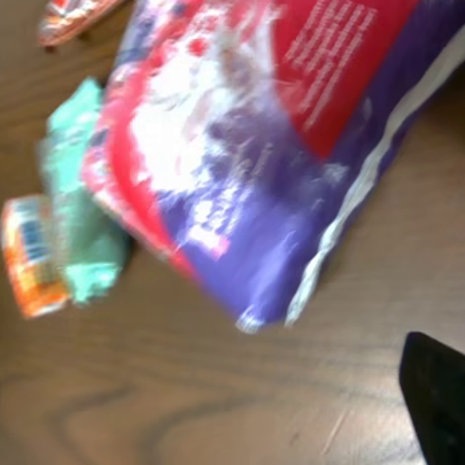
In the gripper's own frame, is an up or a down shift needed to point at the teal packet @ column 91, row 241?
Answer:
down
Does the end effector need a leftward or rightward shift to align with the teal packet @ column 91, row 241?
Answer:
left
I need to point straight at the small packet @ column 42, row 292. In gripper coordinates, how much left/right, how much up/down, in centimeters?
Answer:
9.0 centimeters left, then 8.1 centimeters down
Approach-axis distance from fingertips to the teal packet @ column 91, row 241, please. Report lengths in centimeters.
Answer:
14.1 centimeters
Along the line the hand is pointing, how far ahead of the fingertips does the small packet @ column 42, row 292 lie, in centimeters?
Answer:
15.5 centimeters
